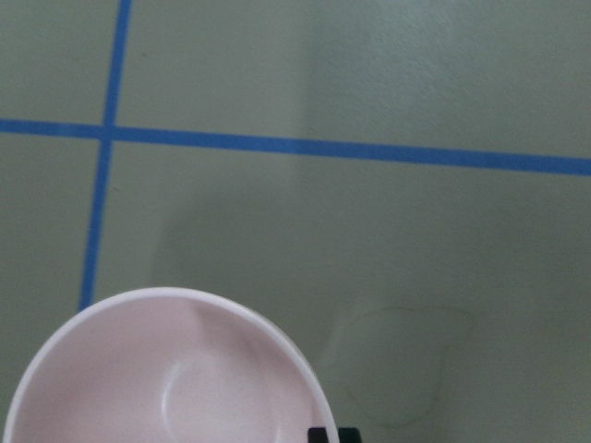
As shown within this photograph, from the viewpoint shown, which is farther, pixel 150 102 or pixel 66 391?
pixel 150 102

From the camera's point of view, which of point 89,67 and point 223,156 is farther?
point 89,67

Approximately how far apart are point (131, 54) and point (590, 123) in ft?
0.969

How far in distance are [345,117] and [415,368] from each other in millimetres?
158

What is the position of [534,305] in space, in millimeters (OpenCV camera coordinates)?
(135, 49, 241)

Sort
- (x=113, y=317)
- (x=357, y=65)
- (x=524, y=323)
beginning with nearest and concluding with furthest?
(x=113, y=317) → (x=524, y=323) → (x=357, y=65)

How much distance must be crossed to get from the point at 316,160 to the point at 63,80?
0.633 ft

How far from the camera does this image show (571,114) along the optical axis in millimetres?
247

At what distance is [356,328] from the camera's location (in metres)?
0.257

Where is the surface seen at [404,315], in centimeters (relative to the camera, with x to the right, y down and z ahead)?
(6.5, 5.6, 25.3)

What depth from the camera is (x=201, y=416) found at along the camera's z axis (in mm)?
213

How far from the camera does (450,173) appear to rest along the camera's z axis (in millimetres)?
255

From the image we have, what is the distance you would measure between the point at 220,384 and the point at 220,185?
123 millimetres

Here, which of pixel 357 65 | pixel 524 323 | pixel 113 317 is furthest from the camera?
pixel 357 65

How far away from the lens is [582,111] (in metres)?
0.246

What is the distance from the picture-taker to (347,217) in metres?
0.263

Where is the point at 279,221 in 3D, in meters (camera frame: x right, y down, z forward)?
(-0.010, 0.001, 0.270)

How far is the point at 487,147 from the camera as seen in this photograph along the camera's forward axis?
25.3cm

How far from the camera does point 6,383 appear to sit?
11.50 inches

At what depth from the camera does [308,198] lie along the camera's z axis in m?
0.268

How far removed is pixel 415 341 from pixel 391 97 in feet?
0.489

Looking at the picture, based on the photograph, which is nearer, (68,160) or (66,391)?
(66,391)

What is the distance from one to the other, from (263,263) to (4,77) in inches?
9.44
